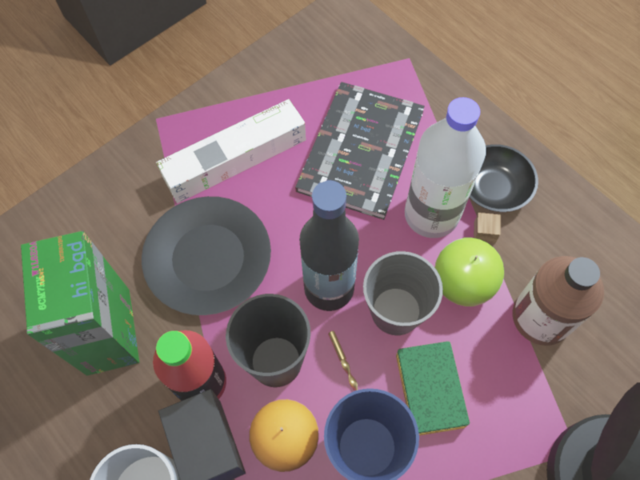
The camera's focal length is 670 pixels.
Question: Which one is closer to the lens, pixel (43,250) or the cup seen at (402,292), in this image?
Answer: Pixel (43,250).

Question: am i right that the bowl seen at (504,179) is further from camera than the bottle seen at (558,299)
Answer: Yes.

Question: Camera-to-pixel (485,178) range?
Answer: Approximately 85.5 centimetres.

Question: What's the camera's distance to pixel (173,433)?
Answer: Approximately 66.7 centimetres.

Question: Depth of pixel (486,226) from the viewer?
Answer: Approximately 80.3 centimetres.

